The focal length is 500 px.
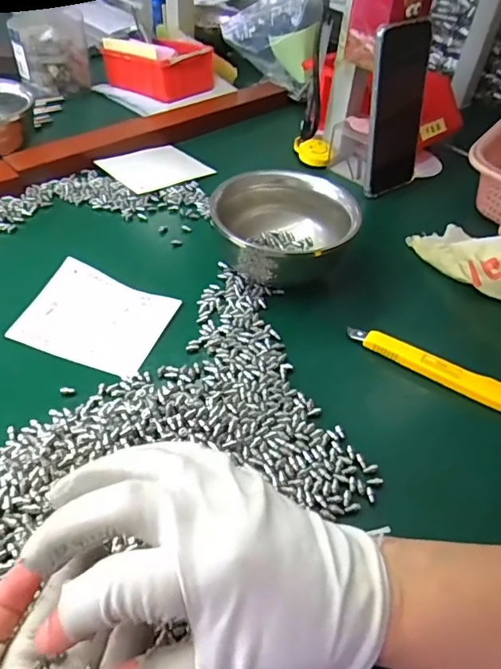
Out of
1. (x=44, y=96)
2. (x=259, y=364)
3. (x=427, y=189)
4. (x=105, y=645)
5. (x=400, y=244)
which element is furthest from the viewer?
(x=44, y=96)

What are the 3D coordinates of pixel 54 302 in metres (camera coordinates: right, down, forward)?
(-0.163, -0.027, 0.415)

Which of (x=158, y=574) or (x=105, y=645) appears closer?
(x=158, y=574)

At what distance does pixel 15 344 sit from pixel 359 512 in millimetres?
281

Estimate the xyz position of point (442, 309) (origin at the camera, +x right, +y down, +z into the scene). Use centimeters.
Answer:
(17.5, -2.3, 45.6)

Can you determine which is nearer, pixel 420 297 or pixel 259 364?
pixel 259 364

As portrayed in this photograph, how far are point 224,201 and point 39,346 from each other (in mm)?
192

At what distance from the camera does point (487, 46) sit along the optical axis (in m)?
0.72

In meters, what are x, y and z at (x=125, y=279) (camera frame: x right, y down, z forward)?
(-0.112, -0.049, 0.449)

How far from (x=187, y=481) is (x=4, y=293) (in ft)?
0.99

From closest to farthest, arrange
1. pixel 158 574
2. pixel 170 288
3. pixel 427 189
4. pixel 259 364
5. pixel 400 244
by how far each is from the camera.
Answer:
1. pixel 158 574
2. pixel 259 364
3. pixel 170 288
4. pixel 400 244
5. pixel 427 189

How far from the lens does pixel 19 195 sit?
1.712 ft

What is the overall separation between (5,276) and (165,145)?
0.28 metres

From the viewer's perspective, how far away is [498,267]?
1.433 feet

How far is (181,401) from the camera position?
0.35 metres

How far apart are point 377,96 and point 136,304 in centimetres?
31.6

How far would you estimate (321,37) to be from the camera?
53.4 cm

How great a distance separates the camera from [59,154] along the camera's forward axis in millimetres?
572

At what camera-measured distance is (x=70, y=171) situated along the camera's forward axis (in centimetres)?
56.0

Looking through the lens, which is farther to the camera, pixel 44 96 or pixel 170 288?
pixel 44 96

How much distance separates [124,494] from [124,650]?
0.07 metres

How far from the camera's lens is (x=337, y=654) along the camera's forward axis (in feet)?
0.64

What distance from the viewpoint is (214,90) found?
70.1 cm
